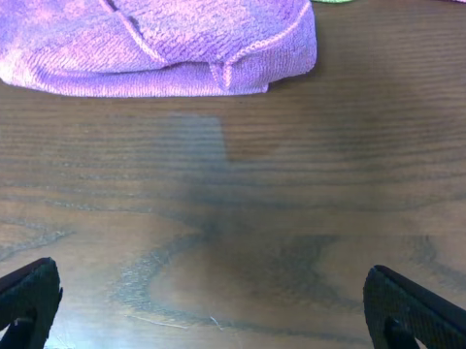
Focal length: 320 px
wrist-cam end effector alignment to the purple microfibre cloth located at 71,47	0.084 m to the left and 0.061 m up
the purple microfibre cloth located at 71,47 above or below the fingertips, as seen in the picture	above
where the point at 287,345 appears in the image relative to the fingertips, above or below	below
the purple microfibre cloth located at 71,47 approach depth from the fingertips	0.129 m
